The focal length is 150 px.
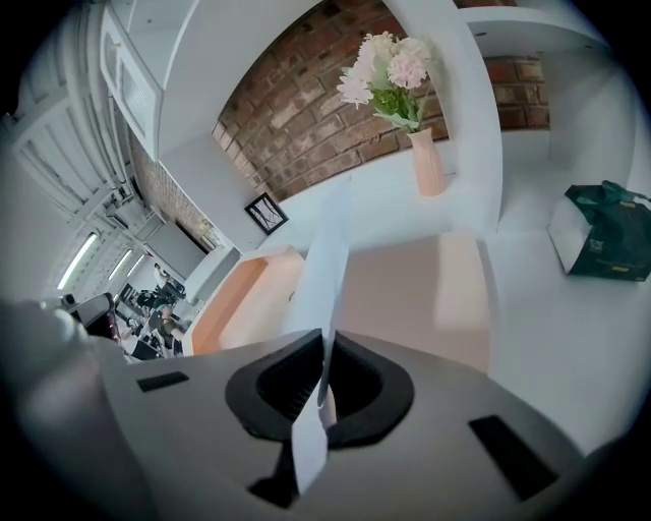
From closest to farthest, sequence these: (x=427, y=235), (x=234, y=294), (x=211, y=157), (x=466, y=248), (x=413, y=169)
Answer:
(x=466, y=248), (x=427, y=235), (x=413, y=169), (x=234, y=294), (x=211, y=157)

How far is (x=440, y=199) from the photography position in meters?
0.252

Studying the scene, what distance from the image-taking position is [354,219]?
367 mm

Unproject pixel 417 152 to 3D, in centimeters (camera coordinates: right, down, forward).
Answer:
(17.3, -19.7, 23.3)

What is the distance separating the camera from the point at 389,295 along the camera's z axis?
18.5cm

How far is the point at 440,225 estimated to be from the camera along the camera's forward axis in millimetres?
215

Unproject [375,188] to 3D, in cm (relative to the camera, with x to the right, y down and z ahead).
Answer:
(14.2, -19.1, 40.4)

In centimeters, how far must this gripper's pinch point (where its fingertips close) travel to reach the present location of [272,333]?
18.1

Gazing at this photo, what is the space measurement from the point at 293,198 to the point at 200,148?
0.432 metres

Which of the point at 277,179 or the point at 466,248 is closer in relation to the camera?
the point at 466,248

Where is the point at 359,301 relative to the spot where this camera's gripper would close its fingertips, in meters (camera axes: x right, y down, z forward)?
(0.053, 0.009, 0.096)

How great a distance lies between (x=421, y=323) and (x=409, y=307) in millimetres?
23

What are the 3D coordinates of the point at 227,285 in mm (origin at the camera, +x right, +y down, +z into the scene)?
(-258, 76, 361)

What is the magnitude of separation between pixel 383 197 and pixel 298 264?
26.9 cm

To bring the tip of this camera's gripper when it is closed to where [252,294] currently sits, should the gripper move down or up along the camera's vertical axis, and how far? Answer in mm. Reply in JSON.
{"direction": "down", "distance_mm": 46}

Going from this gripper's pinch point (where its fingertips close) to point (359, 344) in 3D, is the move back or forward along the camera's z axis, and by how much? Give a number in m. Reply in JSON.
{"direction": "back", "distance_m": 0.023}

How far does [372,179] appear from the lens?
0.390 metres

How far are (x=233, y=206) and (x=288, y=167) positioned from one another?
266mm

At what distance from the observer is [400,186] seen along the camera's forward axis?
36.0 cm

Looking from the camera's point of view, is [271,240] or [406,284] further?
[271,240]

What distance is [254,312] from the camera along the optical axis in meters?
0.310

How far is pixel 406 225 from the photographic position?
0.259 meters

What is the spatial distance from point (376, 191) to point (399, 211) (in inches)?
5.56

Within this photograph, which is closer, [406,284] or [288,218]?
[406,284]

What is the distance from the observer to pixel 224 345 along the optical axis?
11.23 inches

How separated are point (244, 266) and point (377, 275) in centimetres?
35.0

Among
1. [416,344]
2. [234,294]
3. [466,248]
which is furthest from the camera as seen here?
[234,294]
